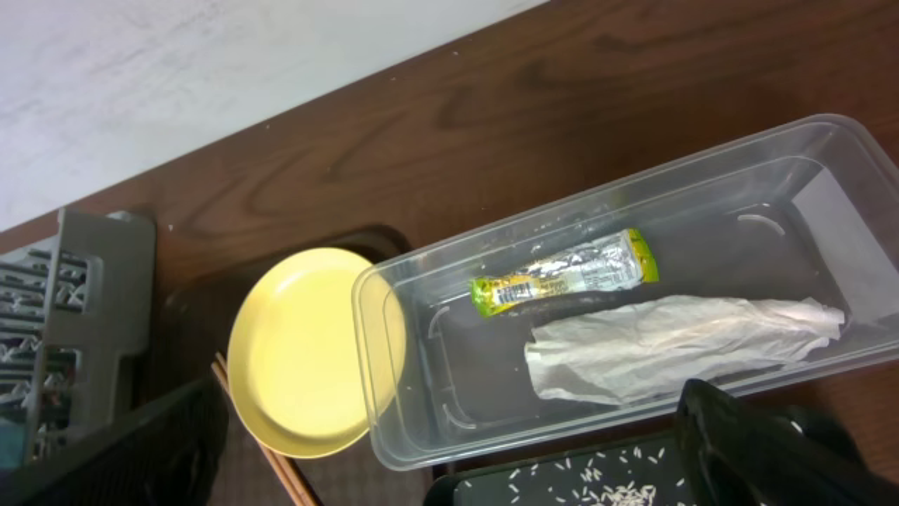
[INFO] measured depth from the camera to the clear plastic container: 30.8cm
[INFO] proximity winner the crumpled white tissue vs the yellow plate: The crumpled white tissue
